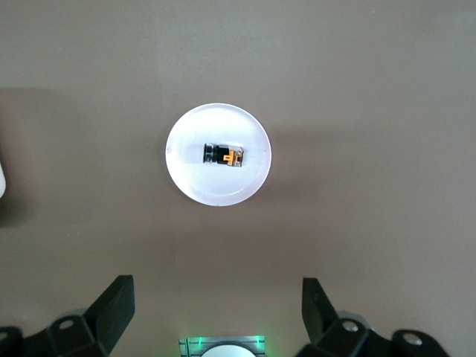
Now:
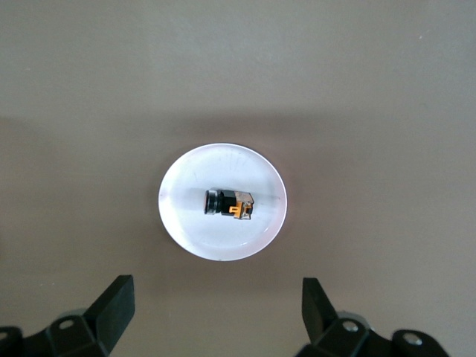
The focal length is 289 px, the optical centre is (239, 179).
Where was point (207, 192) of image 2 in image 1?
[205, 145]
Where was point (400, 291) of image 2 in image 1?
[373, 233]
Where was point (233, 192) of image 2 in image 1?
[227, 145]
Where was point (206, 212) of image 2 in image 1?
[204, 161]
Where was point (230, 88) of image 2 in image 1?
[222, 58]
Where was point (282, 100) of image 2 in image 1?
[264, 67]
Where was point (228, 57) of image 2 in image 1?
[219, 33]
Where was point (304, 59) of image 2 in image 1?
[280, 32]
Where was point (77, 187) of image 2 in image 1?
[99, 146]
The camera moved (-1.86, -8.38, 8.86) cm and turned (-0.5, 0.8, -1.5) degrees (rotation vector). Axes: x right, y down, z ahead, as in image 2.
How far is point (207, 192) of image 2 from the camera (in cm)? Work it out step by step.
Match in image 1: (205, 145)
Lens distortion: small
Corrected for the turn = (205, 145) rotated by (0.5, -0.8, 1.5) degrees = (202, 141)
Disparity in y = 141 - 192 = -51 px
Pixels from centre = 141 - 179 = -38 px
Depth = (focal length * move down - pixels from centre * move ahead) / disparity = (289 * (-8.38) - (-38) * 8.86) / (-51) = (-2421.82 - (-336.68)) / (-51) = -2085.14 / (-51) = 40.9 cm
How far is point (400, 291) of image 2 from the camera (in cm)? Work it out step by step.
Match in image 1: (373, 233)
Lens distortion: small
Corrected for the turn = (373, 233) rotated by (0.5, -0.8, 1.5) degrees = (367, 233)
Disparity in y = 233 - 291 = -58 px
Pixels from centre = 233 - 179 = 54 px
Depth = (focal length * move down - pixels from centre * move ahead) / disparity = (289 * (-8.38) - 54 * 8.86) / (-58) = (-2421.82 - 478.44) / (-58) = -2900.26 / (-58) = 50.0 cm
